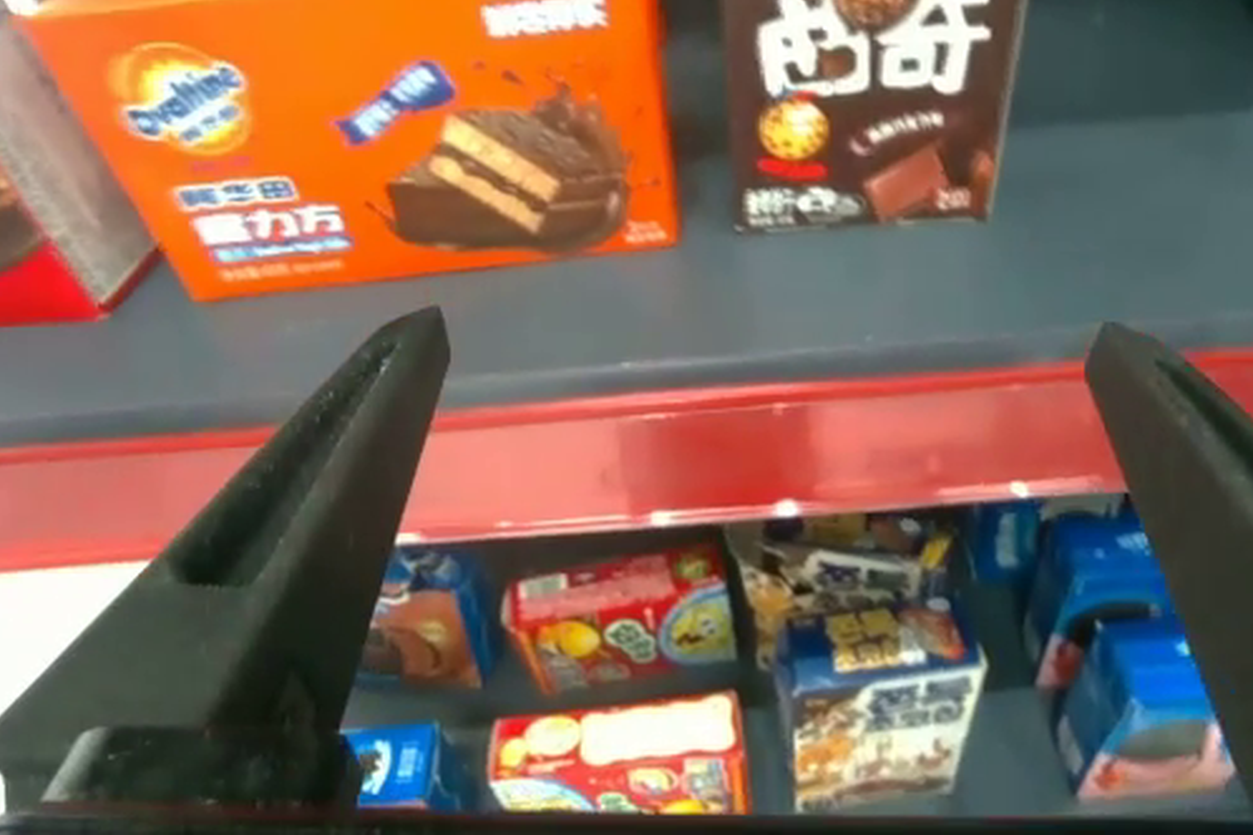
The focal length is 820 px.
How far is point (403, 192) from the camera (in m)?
0.256
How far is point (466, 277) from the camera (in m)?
0.272
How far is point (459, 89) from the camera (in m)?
0.236
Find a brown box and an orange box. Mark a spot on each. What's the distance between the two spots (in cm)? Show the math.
Brown box: pixel (871, 13), depth ≈ 23.2 cm
Orange box: pixel (368, 109), depth ≈ 23.8 cm
Offset across the image ≈ 14.8 cm
Depth offset = 23.8 - 23.2 = 0.6 cm
Total distance = sqrt(offset across the image^2 + depth offset^2) = sqrt(14.8^2 + 0.6^2) = 14.8 cm
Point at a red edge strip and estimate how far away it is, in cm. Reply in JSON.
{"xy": [655, 458], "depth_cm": 23.4}
